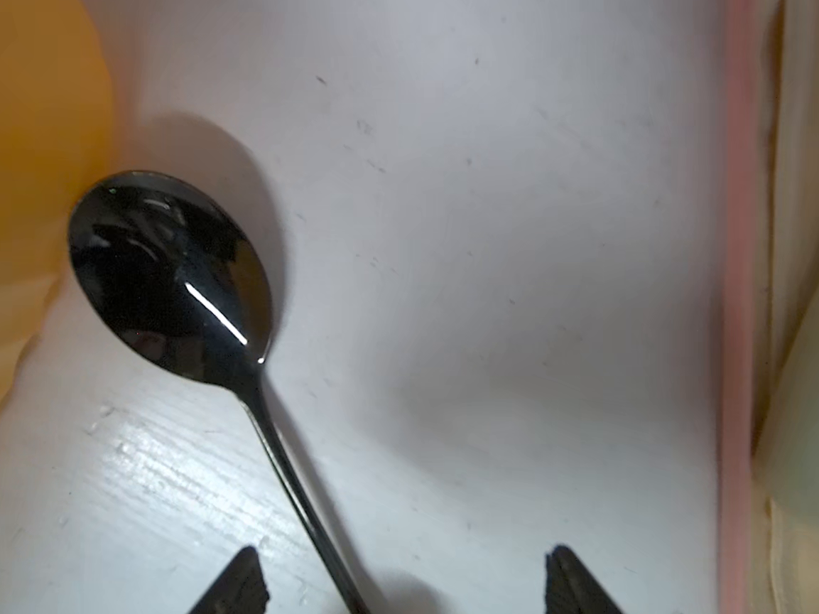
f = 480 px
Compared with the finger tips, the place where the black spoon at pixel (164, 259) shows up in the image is higher.
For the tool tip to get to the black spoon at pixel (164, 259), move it 5.3 centimeters left, 4.8 centimeters up and 3.7 centimeters forward.
